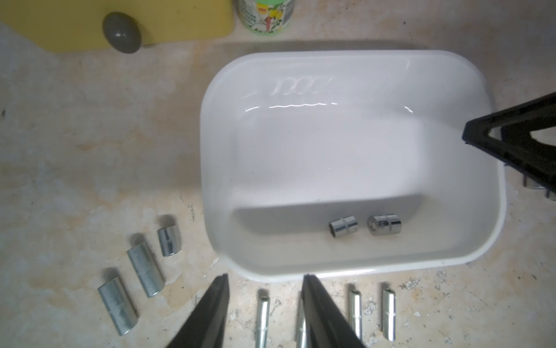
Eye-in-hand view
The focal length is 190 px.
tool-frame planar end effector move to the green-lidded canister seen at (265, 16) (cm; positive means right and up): -1, 13
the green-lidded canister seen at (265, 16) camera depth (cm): 19
